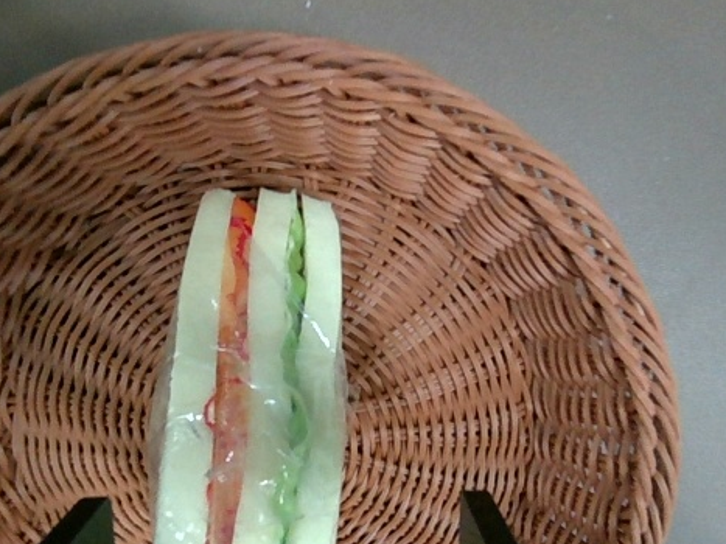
Q: Has the surface at column 446, row 317 got more than 11 cm of space between it and the camera? Yes or no?
A: Yes
Q: Depth check: is the basket at pixel column 495, row 324 in front of the sandwich at pixel column 252, row 434 from the camera's point of view? Yes or no?
A: No
Q: Pick the nearer of the surface at column 286, row 431 and the surface at column 512, row 453.
A: The surface at column 286, row 431
Q: From the camera's point of view, is the surface at column 689, row 471 or the surface at column 176, row 288 farther away?
A: The surface at column 689, row 471
Q: At what distance from the camera does the surface at column 313, row 104 appear (centimetres)?
A: 20 cm
Q: Give me the range from the camera to the surface at column 432, row 275. [centimetres]
A: 23 cm
Q: Based on this photo, what's the distance between the surface at column 512, row 453 and the basket at pixel column 495, row 324 (centimetres)?
A: 6 cm
